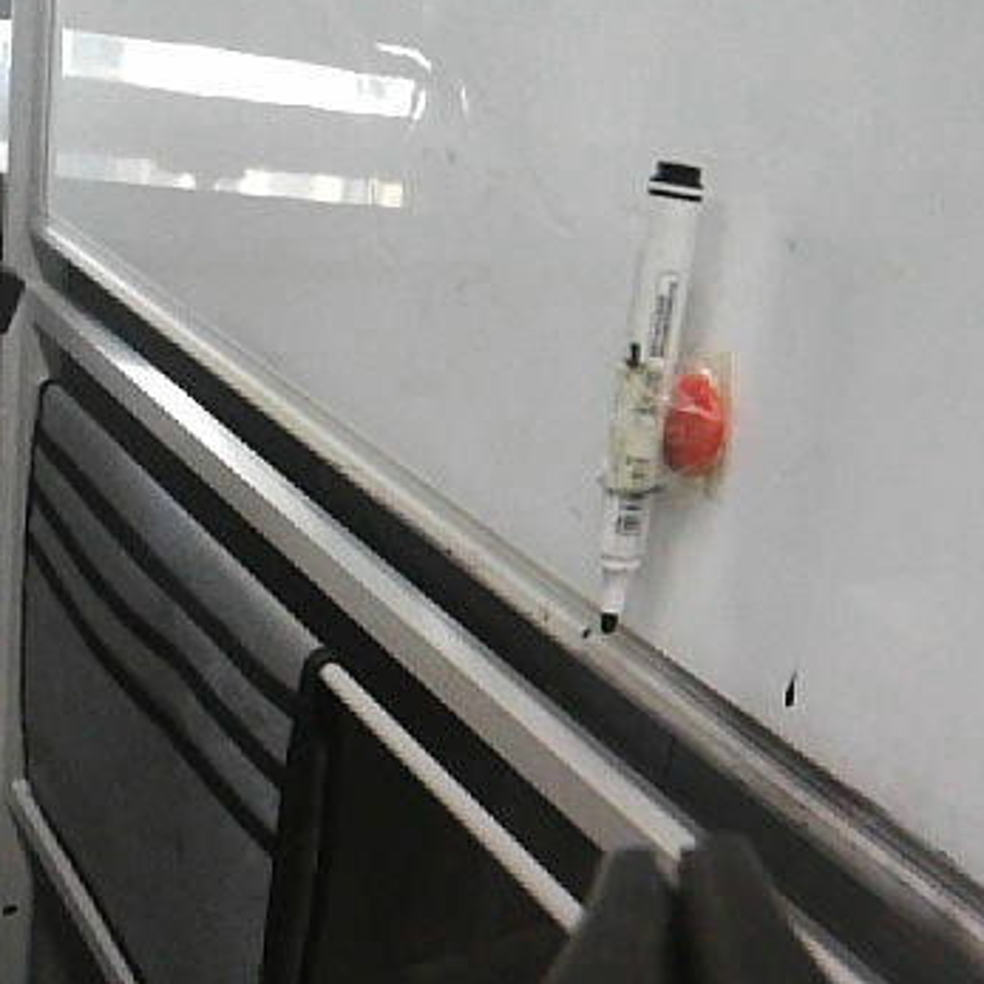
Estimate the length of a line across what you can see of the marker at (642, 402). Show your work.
True span ≈ 13.3 cm
Endpoints: (610, 632), (677, 166)
Apparent span = √((677 - 610)² + (632 - 166)²) = 471 px
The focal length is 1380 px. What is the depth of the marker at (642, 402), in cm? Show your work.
Distance from the camera = focal length · true span / apparent span = 1380 · 13.3 / 471 = 39.0 cm
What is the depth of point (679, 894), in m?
0.101
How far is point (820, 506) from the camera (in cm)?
36.5
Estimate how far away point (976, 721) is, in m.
0.331
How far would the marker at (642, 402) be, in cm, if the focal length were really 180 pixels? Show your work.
Distance from the camera = focal length · true span / apparent span = 180 · 13.3 / 471 = 5.1 cm
